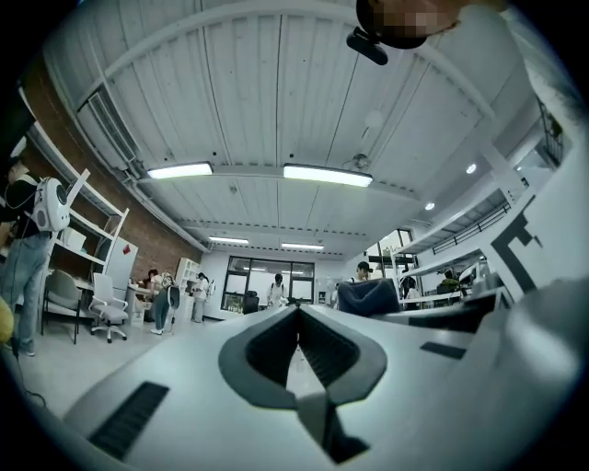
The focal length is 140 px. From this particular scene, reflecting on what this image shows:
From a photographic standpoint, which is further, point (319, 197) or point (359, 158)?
point (319, 197)

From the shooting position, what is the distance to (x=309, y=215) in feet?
10.722

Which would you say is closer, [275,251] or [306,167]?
[306,167]

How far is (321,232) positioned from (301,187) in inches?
72.24

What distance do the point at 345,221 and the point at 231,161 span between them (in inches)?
110.56

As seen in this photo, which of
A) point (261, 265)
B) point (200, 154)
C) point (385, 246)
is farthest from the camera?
point (385, 246)

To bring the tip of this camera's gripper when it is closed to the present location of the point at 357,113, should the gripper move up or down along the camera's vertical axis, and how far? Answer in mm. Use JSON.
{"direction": "up", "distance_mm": 1490}

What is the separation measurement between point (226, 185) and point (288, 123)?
1.630m

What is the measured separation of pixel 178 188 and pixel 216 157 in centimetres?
143.8

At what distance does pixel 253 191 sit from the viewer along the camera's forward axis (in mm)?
2596

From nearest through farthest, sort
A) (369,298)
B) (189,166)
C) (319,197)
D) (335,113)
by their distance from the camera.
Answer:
1. (369,298)
2. (335,113)
3. (189,166)
4. (319,197)

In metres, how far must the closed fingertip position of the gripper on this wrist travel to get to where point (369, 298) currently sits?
0.071

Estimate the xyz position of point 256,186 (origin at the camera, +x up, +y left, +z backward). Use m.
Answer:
(0.938, 0.715, -2.448)

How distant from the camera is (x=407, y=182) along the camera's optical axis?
6.628ft

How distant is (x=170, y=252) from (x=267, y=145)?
4121 millimetres

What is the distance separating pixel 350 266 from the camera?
17.715ft

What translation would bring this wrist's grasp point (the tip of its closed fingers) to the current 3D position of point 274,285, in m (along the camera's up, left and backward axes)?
(-1.085, 0.475, -2.997)

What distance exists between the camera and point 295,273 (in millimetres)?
5066

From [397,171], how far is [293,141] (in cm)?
173.5

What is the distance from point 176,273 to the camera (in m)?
3.583

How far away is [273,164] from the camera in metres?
2.004

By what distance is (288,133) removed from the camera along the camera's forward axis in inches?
61.18

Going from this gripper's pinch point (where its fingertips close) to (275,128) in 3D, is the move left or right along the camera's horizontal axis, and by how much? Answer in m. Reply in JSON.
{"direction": "left", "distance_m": 0.251}

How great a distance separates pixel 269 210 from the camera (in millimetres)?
3142

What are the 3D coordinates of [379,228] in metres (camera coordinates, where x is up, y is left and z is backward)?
(0.226, -2.357, -3.523)

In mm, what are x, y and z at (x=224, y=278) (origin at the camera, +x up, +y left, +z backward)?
(-1547, 2624, -4728)

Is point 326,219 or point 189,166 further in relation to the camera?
point 326,219
